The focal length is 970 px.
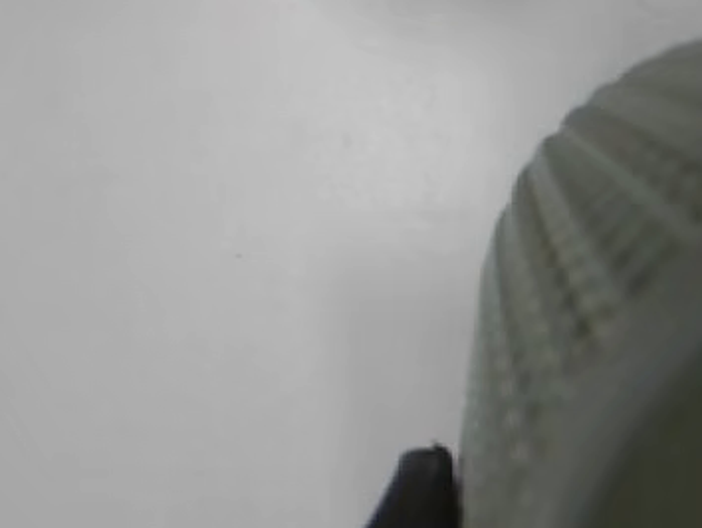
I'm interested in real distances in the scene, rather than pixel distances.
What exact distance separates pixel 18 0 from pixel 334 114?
0.254 feet

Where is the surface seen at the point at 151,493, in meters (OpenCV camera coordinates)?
(-0.051, 0.059, 0.260)

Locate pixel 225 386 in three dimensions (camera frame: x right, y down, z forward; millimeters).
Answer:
(-32, 31, 251)

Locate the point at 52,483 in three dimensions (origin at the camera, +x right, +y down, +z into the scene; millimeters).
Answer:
(-77, 57, 262)

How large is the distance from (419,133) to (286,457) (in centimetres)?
9.0

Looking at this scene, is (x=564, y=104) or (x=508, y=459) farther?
(x=564, y=104)

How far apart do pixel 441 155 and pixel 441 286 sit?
0.032 m

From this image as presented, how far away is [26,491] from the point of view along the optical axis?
264 millimetres

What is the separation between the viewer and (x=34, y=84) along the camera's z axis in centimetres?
24.1

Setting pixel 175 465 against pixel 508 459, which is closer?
pixel 508 459

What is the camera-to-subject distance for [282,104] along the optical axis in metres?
0.235

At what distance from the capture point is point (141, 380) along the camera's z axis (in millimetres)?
253

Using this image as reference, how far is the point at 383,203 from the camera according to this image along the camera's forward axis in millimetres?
237

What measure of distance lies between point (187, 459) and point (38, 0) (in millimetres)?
117

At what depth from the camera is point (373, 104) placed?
23.2cm

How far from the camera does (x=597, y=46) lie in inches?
8.78

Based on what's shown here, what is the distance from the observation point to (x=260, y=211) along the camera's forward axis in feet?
0.790

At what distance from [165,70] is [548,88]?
91 mm

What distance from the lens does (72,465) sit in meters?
0.260

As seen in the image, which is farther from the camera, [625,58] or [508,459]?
[625,58]

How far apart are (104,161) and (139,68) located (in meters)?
0.024
